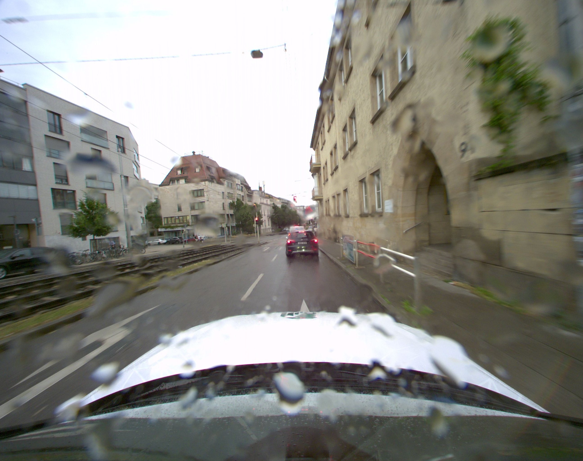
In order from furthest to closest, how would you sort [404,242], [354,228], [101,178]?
[101,178], [354,228], [404,242]

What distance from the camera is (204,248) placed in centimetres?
2428

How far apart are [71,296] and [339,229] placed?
15295 millimetres

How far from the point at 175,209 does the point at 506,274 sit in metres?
64.0

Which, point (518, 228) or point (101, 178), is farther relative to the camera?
point (101, 178)

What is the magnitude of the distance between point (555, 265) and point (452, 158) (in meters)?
2.69

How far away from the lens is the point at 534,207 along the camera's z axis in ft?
10.3

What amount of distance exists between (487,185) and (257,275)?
6.21 metres

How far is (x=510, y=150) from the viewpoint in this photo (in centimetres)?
410

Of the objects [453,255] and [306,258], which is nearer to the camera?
[453,255]

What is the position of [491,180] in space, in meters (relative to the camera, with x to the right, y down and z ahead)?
(3.42, -0.84, 3.80)

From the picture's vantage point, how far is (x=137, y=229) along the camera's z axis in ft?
113

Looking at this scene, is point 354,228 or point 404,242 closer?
point 404,242

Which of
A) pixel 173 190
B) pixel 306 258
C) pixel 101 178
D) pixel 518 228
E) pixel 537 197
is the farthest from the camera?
pixel 173 190

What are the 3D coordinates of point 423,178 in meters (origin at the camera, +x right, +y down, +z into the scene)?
(4.22, -1.64, 7.17)

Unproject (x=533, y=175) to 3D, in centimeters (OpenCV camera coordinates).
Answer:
(340, -76, 312)

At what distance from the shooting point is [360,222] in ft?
38.5

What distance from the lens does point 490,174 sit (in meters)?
3.82

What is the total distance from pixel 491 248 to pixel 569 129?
6.76 feet

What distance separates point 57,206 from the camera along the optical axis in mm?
24744

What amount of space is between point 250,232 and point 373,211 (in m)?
61.0

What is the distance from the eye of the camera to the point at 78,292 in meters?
5.99

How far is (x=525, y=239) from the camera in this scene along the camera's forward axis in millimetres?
3291
